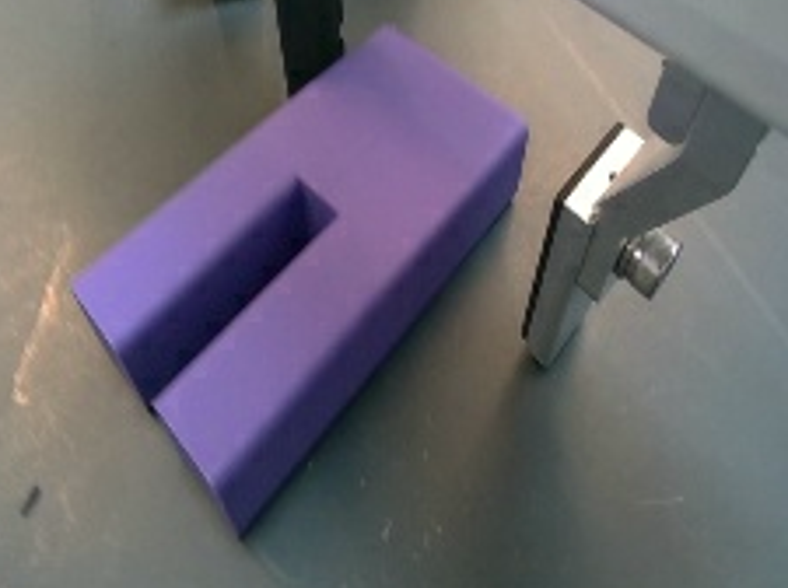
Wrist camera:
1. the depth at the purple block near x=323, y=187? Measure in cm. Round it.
13 cm
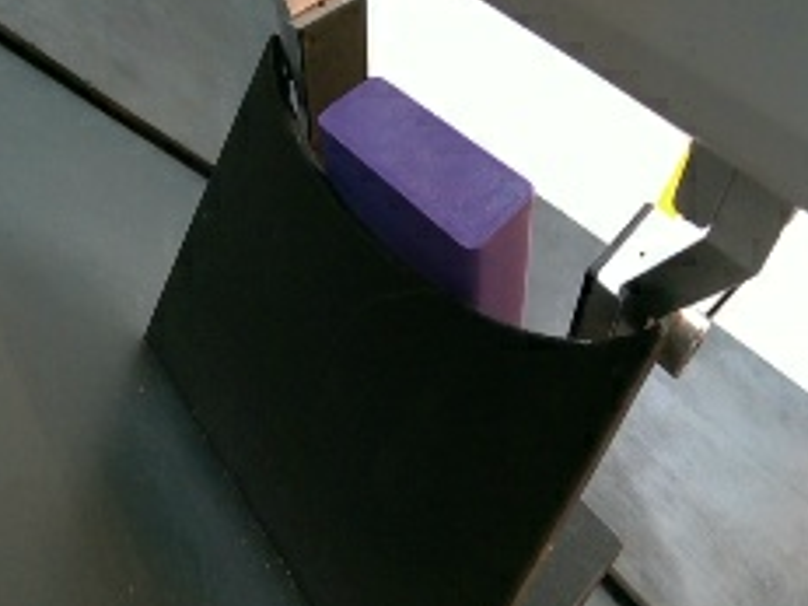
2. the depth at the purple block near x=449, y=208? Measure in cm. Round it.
11 cm
